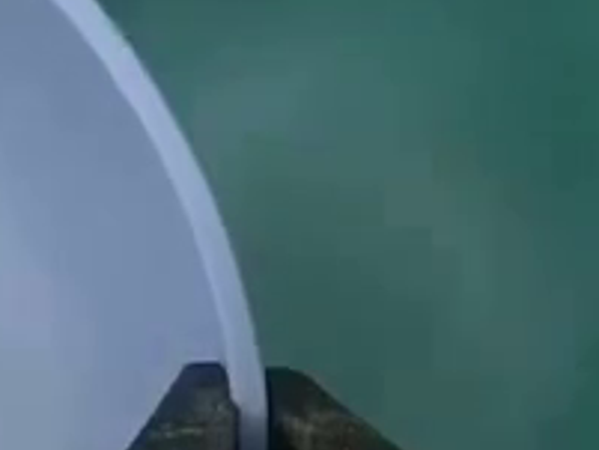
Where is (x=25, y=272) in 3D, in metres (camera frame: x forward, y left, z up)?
(0.134, 0.040, -0.007)

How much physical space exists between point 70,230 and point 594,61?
3.93 inches

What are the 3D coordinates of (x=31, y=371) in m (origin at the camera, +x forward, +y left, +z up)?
(0.134, 0.039, -0.021)

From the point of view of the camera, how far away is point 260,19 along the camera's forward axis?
0.183 m

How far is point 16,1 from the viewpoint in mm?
113

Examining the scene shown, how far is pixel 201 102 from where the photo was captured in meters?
0.184

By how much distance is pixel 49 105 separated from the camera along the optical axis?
0.398 feet

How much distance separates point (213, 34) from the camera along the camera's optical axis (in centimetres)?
18.2

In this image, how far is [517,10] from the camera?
0.179 m

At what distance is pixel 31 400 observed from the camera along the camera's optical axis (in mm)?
135

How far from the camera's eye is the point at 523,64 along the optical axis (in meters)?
0.181

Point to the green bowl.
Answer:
[505,183]
